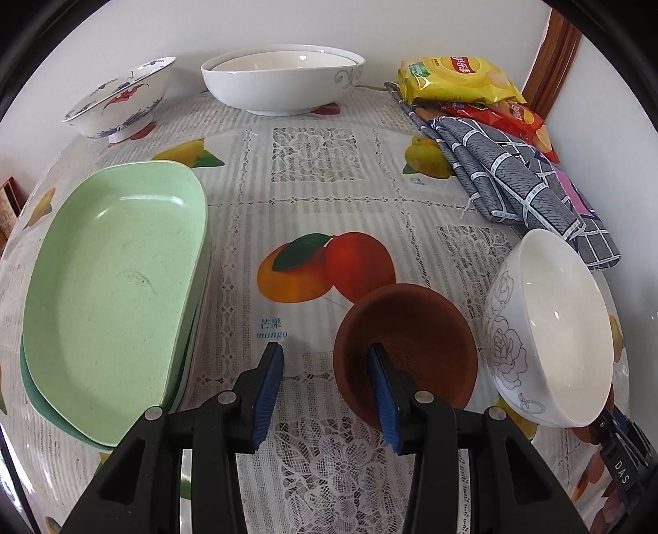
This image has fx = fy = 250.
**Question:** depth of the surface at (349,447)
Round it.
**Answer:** About 11 centimeters

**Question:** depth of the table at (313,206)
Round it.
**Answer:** About 18 centimeters

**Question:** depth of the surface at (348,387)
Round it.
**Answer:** About 10 centimeters

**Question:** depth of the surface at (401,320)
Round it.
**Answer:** About 13 centimeters

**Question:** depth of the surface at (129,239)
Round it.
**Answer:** About 14 centimeters

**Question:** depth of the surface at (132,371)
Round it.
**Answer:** About 10 centimeters

